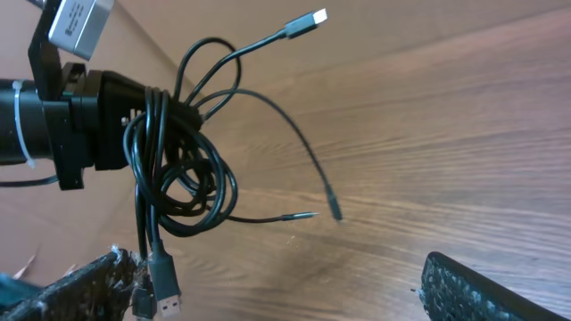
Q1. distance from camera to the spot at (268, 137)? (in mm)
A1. 703 millimetres

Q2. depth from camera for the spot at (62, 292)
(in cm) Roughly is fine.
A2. 7 centimetres

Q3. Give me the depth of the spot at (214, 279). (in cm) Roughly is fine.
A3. 51 centimetres

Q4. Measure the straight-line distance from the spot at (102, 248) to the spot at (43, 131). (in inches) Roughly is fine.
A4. 30 inches

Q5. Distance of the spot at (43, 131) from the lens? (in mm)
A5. 188 millimetres

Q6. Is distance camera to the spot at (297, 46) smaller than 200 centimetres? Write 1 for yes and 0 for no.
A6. 1

